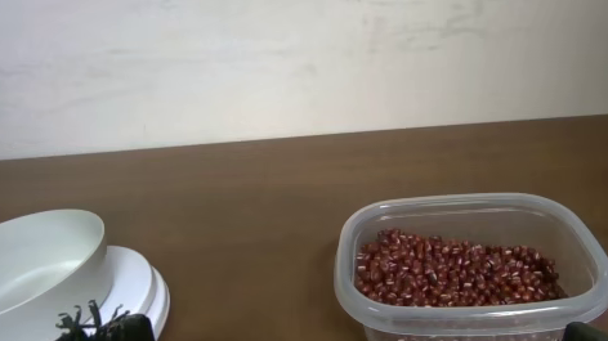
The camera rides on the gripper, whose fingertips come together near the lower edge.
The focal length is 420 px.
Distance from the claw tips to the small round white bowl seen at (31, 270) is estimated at 13.8 inches.
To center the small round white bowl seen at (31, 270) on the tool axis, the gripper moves 10.3 inches left and 4.9 inches down.
